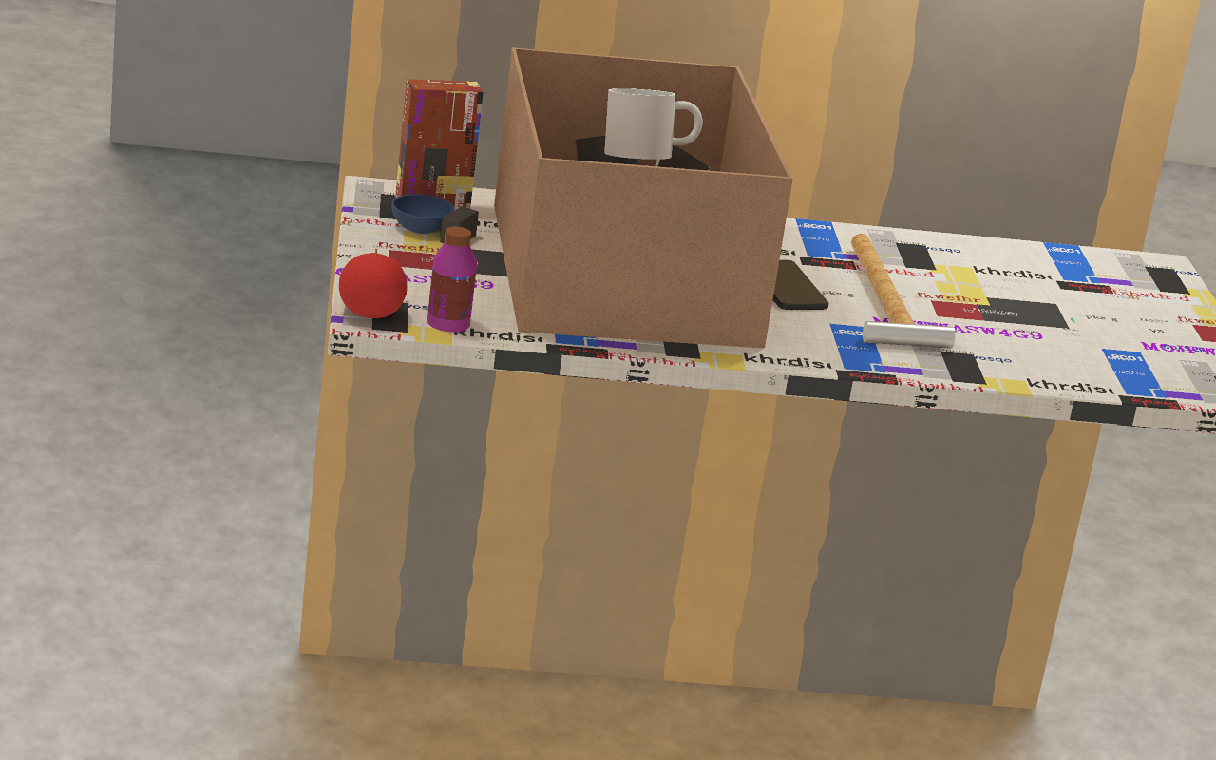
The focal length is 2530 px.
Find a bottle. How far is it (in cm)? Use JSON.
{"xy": [452, 282], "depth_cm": 296.0}
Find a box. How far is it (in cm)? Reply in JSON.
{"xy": [440, 140], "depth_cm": 326.2}
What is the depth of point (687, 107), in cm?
317.8
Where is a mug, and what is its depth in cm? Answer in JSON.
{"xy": [645, 123], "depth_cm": 313.9}
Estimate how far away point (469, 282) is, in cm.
297.0
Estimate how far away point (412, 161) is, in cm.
326.7
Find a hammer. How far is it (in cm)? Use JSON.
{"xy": [895, 308], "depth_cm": 316.1}
